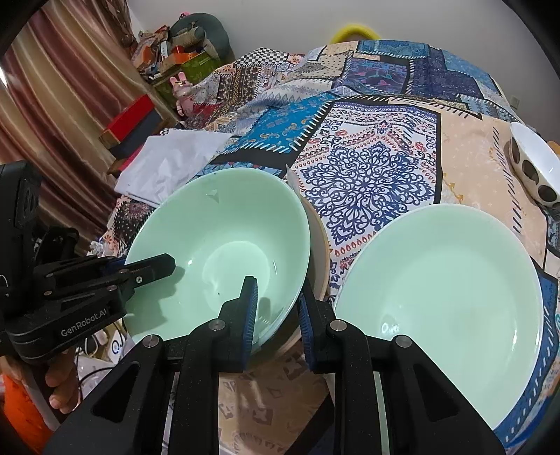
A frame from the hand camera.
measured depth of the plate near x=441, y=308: 114mm
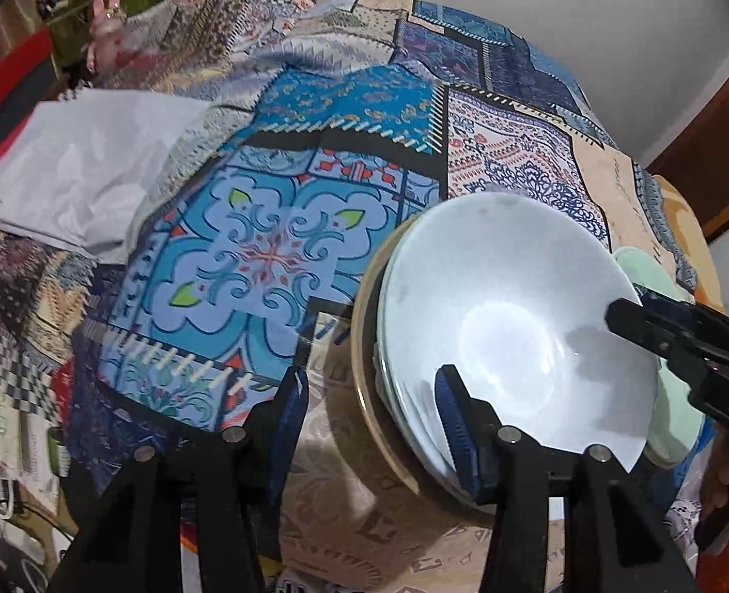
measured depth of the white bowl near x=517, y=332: 153mm
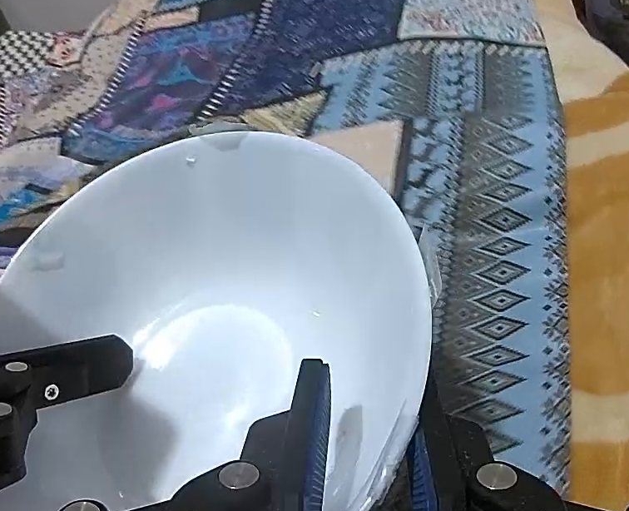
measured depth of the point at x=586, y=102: 248mm
